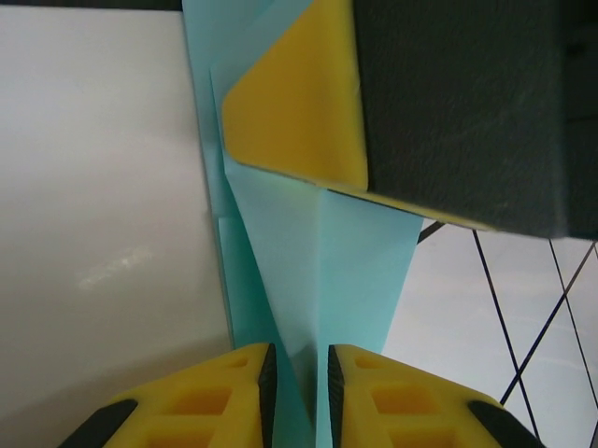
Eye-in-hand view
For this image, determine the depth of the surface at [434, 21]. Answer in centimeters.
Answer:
5.7 centimeters
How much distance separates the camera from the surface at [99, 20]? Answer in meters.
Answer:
0.090 meters
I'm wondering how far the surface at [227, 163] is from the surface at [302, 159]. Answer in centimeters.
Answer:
4.1 centimeters
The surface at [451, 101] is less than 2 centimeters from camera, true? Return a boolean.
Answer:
false
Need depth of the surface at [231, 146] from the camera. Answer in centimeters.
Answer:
8.6 centimeters
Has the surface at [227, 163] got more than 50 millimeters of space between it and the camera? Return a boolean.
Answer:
true
